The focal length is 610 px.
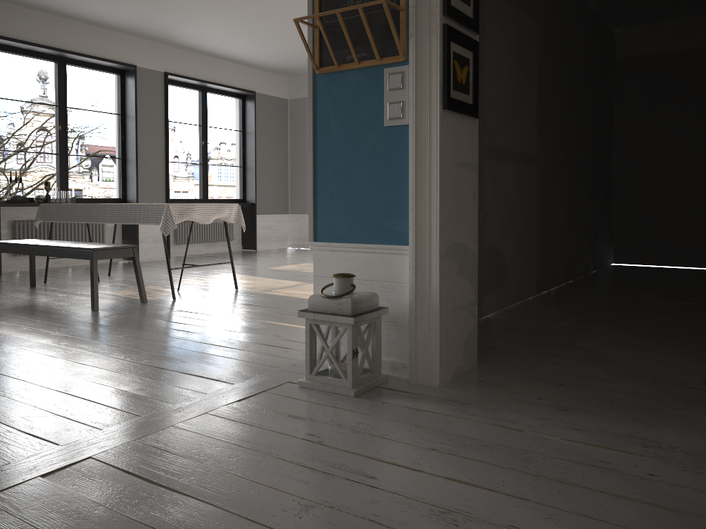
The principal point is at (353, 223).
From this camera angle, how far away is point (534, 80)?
5020 millimetres

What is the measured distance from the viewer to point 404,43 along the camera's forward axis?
265 centimetres

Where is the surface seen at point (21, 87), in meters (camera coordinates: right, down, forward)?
(-20.38, -8.30, 37.45)

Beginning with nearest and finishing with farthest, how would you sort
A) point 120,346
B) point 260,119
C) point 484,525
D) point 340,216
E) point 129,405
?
point 484,525 → point 129,405 → point 340,216 → point 120,346 → point 260,119

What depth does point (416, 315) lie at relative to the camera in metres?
2.63

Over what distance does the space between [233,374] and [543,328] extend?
2016 mm

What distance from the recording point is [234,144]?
5269 cm

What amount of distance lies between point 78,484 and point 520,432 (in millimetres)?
1392

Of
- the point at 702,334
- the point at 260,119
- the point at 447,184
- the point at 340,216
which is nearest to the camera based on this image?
the point at 447,184

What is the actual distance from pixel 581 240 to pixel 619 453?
4.82 meters

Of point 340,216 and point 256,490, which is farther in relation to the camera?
point 340,216

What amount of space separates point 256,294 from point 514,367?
9.30 feet

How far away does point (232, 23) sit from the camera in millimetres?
7479

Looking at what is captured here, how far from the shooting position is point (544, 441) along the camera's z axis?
201 centimetres

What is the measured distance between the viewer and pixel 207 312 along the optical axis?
438 cm

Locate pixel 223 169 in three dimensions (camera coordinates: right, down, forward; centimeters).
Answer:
(-1095, -450, 5166)

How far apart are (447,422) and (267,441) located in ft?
2.10

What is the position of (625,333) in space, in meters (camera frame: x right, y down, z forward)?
(1.63, 0.66, 3.64)

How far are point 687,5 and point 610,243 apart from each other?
2871mm

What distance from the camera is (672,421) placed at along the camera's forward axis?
7.15ft

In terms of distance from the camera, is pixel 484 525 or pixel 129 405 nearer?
pixel 484 525

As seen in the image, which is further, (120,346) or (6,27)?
(6,27)

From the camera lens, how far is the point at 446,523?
149 cm
